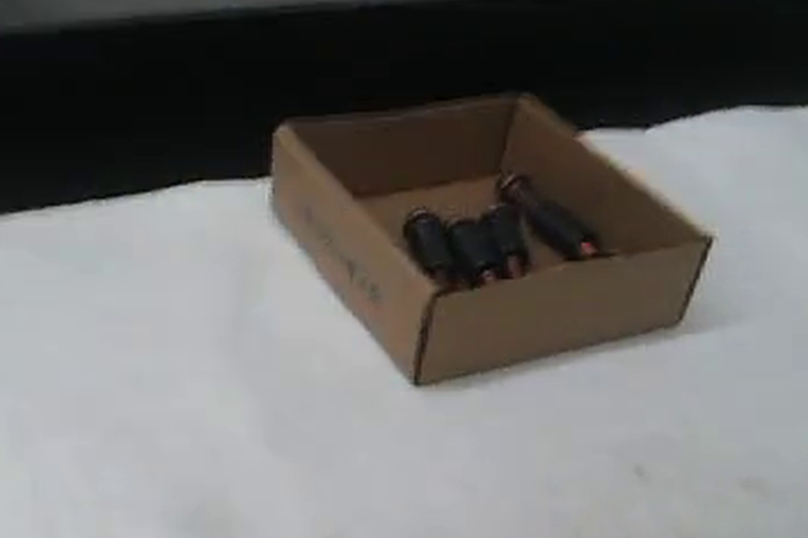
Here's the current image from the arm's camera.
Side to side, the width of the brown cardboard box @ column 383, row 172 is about 16.6 cm.
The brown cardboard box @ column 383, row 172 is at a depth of 57.7 cm.
